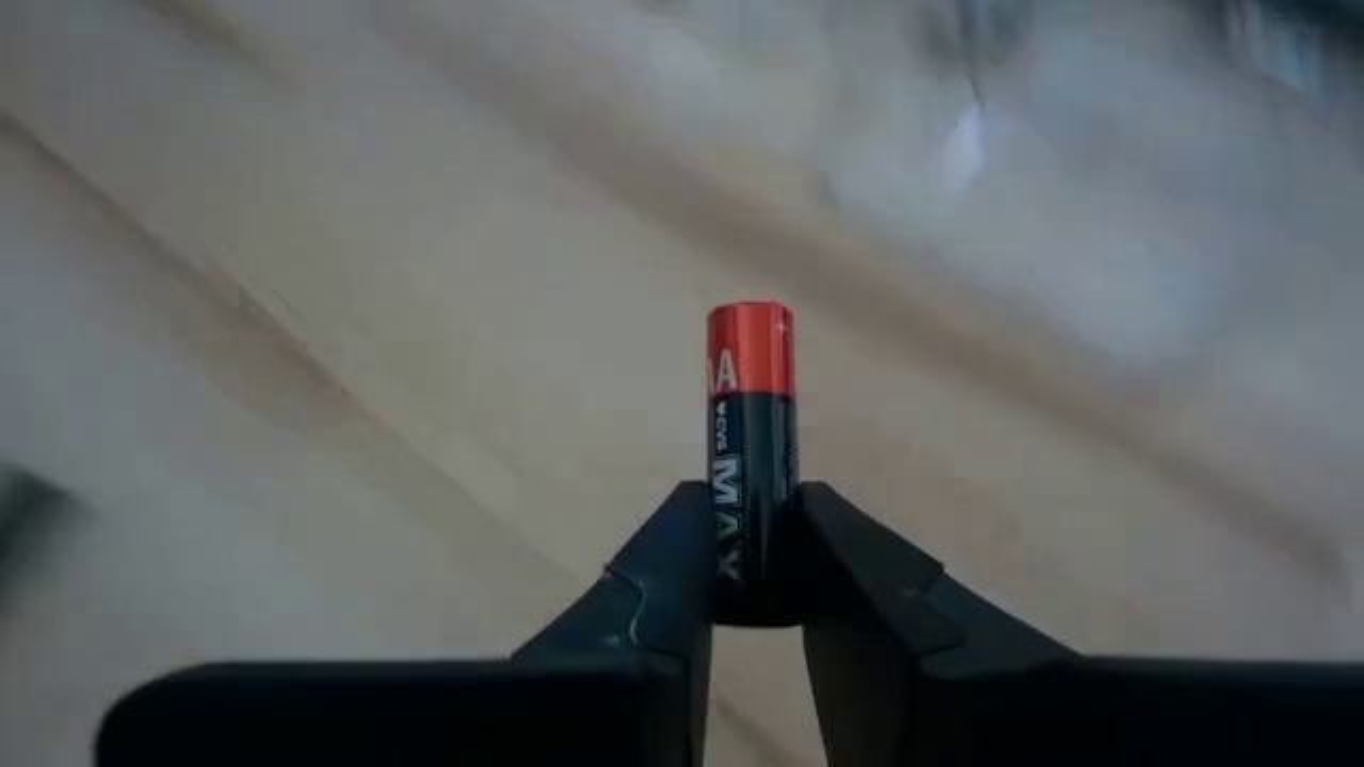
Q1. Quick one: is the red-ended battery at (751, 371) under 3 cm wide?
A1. yes

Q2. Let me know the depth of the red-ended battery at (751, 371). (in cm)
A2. around 10.3 cm

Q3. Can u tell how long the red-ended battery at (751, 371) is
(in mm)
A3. around 47 mm

